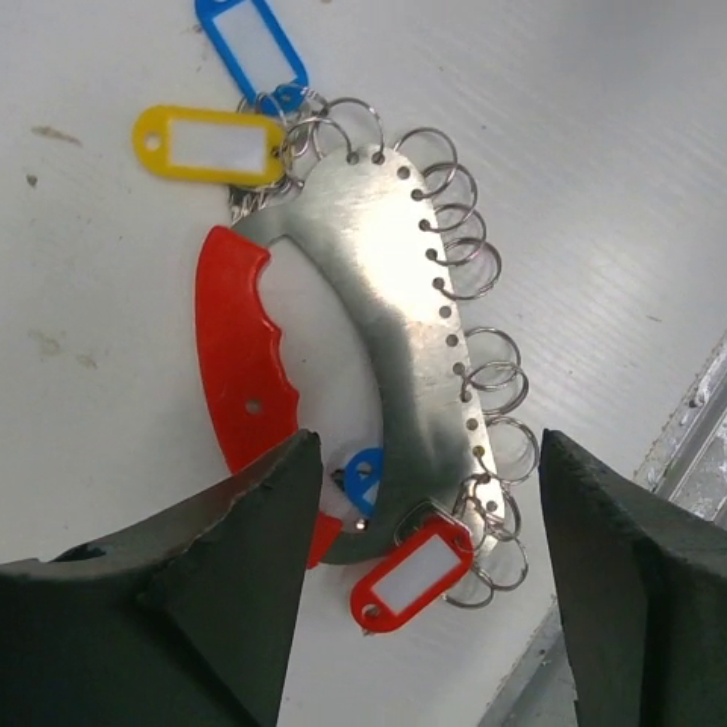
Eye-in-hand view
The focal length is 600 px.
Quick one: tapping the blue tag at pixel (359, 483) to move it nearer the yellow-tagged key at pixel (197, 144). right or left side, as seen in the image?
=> right
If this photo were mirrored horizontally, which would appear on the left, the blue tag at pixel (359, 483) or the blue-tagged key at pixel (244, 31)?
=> the blue tag
